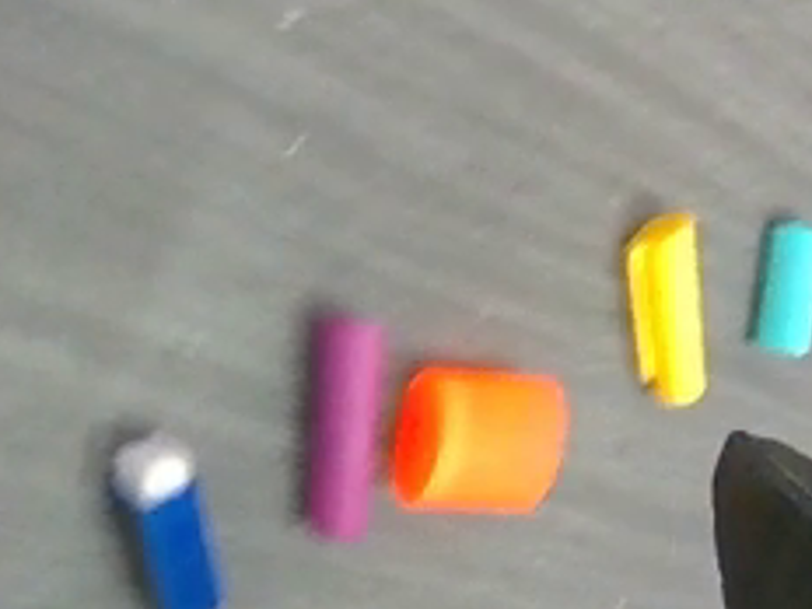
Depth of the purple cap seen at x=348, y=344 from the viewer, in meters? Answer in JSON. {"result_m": 0.245}
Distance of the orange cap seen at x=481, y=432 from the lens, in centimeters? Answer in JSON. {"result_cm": 26.1}
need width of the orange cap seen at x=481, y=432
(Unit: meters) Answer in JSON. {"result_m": 0.034}
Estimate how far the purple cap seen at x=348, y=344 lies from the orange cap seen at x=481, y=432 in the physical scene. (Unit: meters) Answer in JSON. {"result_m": 0.034}
